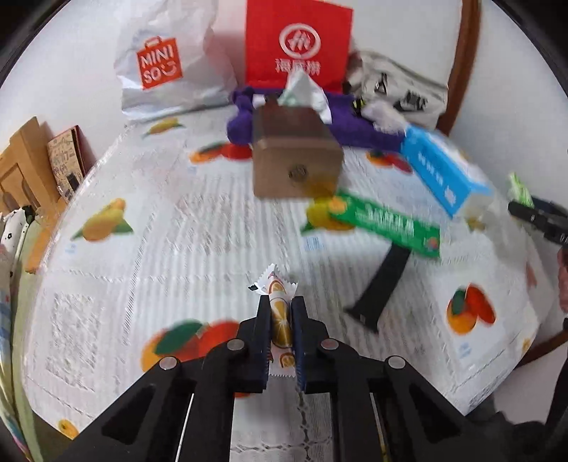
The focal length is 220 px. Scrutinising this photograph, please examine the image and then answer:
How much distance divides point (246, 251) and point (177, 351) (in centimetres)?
9.2

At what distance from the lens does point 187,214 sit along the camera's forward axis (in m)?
0.191

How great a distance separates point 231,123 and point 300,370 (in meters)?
0.283

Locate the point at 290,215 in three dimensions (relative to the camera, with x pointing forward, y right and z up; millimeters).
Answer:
(199, 9, 28)

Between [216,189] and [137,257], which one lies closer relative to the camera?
[137,257]

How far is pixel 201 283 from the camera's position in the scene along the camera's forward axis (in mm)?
151

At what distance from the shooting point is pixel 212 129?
304 mm

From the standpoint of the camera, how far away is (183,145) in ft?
0.888

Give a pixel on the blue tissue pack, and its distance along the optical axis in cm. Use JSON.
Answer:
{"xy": [447, 170], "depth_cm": 21.3}

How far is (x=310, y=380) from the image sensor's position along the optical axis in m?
0.060

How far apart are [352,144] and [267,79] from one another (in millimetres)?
267

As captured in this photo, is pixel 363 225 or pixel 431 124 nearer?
pixel 363 225

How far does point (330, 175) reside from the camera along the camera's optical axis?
0.195 m

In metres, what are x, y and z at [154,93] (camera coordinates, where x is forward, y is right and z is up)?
(0.286, -0.239, 0.290)

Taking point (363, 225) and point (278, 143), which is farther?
point (363, 225)

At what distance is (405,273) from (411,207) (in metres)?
0.104

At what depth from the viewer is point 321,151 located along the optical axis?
0.567 feet

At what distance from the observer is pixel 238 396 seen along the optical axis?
10.8 cm
